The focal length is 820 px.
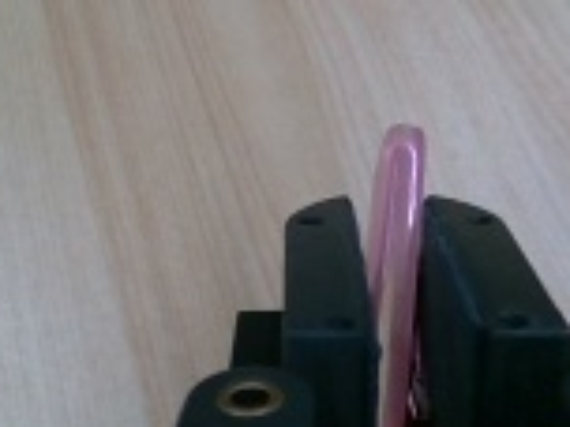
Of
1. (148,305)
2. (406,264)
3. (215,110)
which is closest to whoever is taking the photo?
(406,264)

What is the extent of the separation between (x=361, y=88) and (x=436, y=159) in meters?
0.024

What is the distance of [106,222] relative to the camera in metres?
0.161

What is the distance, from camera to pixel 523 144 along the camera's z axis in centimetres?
17.0

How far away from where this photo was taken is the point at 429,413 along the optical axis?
89 mm

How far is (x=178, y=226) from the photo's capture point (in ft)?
0.526

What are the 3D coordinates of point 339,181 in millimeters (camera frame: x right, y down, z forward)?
(11, -6, 166)

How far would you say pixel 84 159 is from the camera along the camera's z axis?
0.554 ft

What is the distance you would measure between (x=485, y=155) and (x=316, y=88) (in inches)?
1.55

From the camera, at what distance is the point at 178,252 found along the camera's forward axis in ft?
0.516

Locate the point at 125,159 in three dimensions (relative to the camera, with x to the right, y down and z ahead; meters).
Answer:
(-0.032, -0.011, 0.169)

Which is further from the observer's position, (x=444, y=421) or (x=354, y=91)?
(x=354, y=91)

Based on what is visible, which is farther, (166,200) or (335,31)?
(335,31)

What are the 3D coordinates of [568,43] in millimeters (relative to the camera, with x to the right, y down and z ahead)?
(66, -39, 186)

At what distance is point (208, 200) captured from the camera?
0.536 ft

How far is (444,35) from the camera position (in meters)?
0.187

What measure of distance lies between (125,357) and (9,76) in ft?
0.238

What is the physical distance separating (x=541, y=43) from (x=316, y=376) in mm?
136

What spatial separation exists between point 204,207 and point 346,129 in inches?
1.37

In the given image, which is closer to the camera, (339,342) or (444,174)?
(339,342)

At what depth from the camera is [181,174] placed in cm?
16.7

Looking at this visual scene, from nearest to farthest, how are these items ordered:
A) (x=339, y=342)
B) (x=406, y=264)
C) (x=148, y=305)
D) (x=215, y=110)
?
(x=339, y=342)
(x=406, y=264)
(x=148, y=305)
(x=215, y=110)
